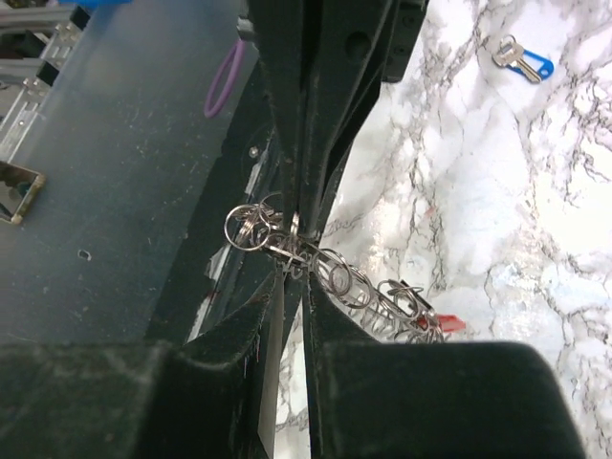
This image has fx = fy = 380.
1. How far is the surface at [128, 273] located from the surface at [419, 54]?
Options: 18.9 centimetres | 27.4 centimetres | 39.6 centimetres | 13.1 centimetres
39.6 centimetres
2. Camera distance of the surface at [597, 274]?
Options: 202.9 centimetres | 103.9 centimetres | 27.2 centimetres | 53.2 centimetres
27.2 centimetres
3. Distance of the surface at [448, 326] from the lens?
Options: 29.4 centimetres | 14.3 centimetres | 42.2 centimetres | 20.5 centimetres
29.4 centimetres
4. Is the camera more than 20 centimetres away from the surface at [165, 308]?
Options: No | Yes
Yes
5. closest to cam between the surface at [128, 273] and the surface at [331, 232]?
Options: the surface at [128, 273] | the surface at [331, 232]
the surface at [331, 232]
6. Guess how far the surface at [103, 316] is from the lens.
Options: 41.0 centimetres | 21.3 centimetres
41.0 centimetres
